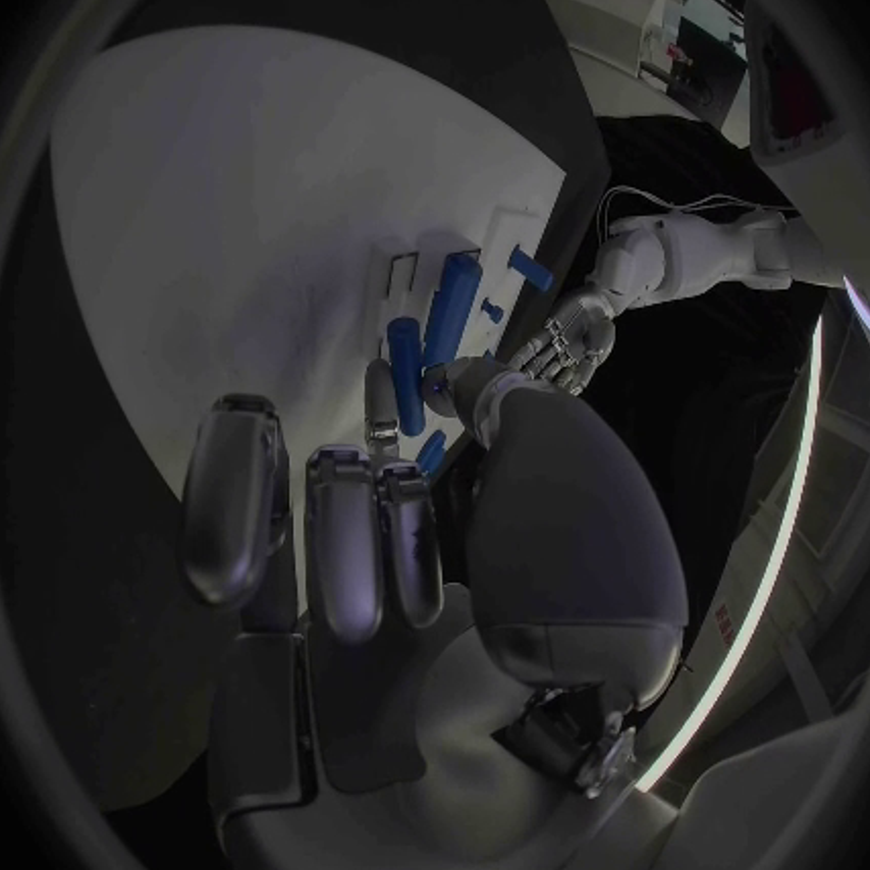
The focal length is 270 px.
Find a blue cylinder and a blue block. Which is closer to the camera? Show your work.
Blue cylinder: pixel (461, 276), depth ≈ 14.0 cm
Blue block: pixel (540, 276), depth ≈ 22.6 cm
Compare the depths: 14.0 < 22.6
Answer: blue cylinder
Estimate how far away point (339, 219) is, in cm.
9.1
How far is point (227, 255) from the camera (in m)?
0.063
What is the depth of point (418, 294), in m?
0.142
